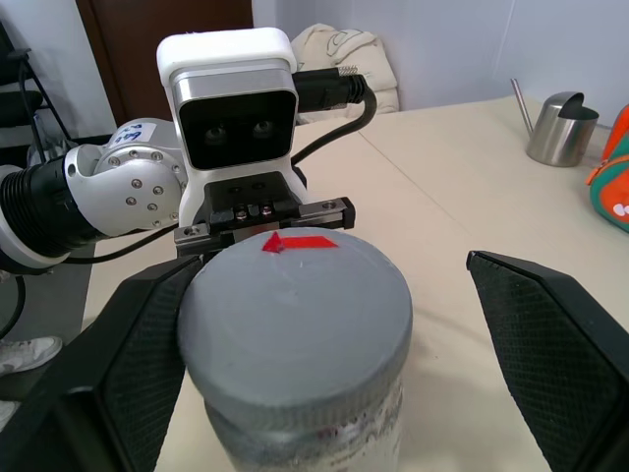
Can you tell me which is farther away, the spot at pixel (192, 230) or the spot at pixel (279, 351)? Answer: spot at pixel (192, 230)
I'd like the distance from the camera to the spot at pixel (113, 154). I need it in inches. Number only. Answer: 8.8
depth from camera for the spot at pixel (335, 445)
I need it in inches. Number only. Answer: 2.9
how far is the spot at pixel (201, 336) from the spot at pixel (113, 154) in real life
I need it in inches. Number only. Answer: 7.3
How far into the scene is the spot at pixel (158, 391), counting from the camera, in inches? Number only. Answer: 2.7
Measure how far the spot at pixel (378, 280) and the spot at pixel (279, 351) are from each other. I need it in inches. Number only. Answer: 1.1
